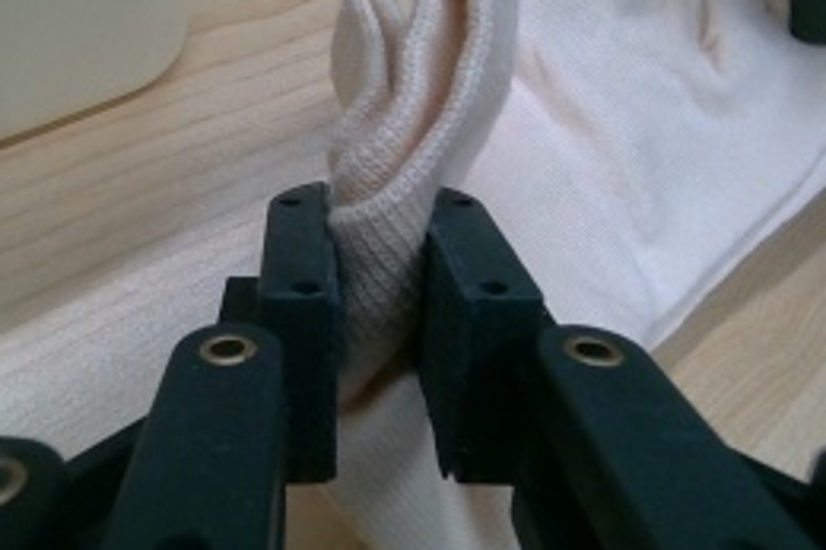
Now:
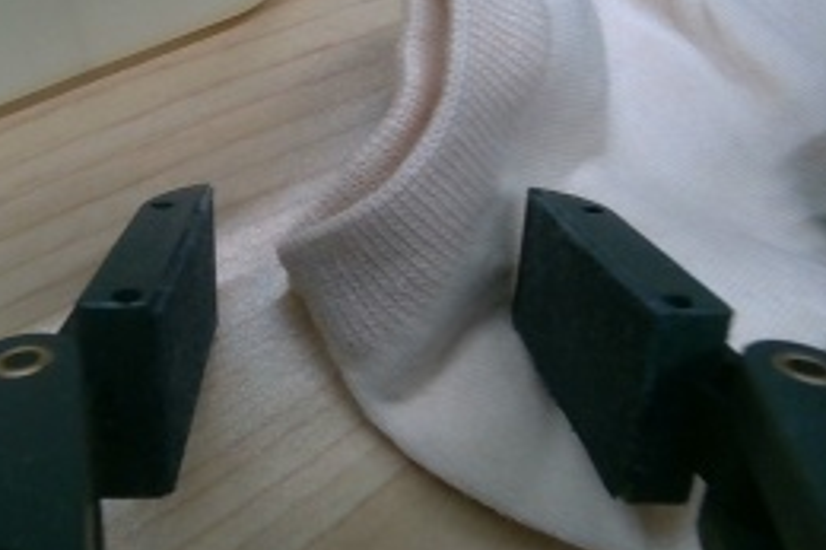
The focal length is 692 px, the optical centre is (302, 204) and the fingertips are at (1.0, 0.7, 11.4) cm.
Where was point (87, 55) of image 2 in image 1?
[5, 125]
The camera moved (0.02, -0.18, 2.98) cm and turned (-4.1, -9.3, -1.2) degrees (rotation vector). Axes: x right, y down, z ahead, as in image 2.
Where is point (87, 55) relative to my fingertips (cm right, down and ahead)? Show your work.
In image 1: (5, 125)
Lens distortion: small
Without the rotation = (5, 125) rotated by (4.1, 9.3, 1.2) degrees = (130, 75)
Disparity in x = 130 - 87 = 43 px
Pixels from centre = 130 - 302 = -172 px
Depth = (focal length × move right - pixels from centre × move ahead) / disparity = (692 × 0.02 - (-172) × 2.98) / 43 = (13.84 - (-512.56)) / 43 = 526.4 / 43 = 12.2 cm
Right of the camera = (x - centre x) × depth / focal length = (87 - 302) × 12.2 / 692 = -3.8 cm
Down from the camera = (y - centre y) × depth / focal length = (55 - 204) × 12.2 / 692 = -2.6 cm
From the fingertips = (right, down, depth) - fingertips = (-3.8, -2.6, 12.2) - (1.0, 0.7, 11.4) = (-4.8, -3.3, 0.8) cm
If I closed now, would that point be between the fingertips? no
